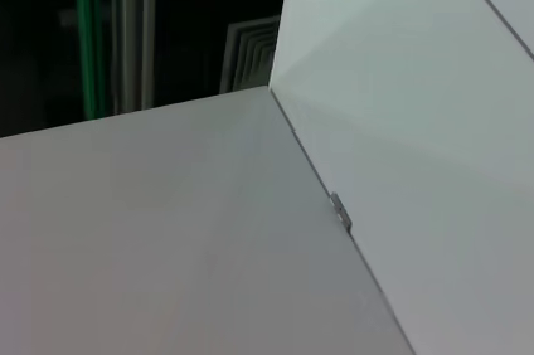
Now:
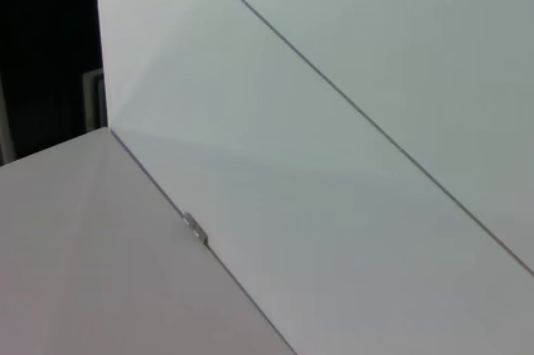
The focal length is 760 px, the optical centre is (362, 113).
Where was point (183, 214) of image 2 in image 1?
[330, 194]
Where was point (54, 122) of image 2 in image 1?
[194, 68]
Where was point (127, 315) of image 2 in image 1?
[259, 288]
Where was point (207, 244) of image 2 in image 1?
[349, 231]
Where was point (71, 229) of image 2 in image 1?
[217, 184]
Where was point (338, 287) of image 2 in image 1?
[502, 320]
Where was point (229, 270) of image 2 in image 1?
[369, 264]
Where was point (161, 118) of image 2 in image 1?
[332, 90]
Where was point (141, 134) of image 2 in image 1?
[304, 101]
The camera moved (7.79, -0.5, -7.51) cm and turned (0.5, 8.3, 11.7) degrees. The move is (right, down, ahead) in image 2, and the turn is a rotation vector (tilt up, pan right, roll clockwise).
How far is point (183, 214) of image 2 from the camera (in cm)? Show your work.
Match in image 1: (330, 194)
Lens distortion: small
With the camera's turn undone = (330, 194) rotated by (-0.5, -8.3, -11.7) degrees = (237, 218)
Shift in x = 237 - 183 = 54 px
Pixels from centre = 237 - 362 = -125 px
Depth = (focal length * move right - pixels from centre * move ahead) / shift = (760 * 7.79 - (-125) * (-7.51)) / 54 = (5920.4 - 938.75) / 54 = 4981.65 / 54 = 92.3 cm
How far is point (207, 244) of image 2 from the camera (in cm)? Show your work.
Match in image 1: (349, 231)
Lens distortion: small
With the camera's turn undone = (349, 231) rotated by (-0.5, -8.3, -11.7) degrees = (264, 251)
Shift in x = 264 - 207 = 57 px
Pixels from centre = 264 - 362 = -98 px
Depth = (focal length * move right - pixels from centre * move ahead) / shift = (760 * 7.79 - (-98) * (-7.51)) / 57 = (5920.4 - 735.98) / 57 = 5184.42 / 57 = 91.0 cm
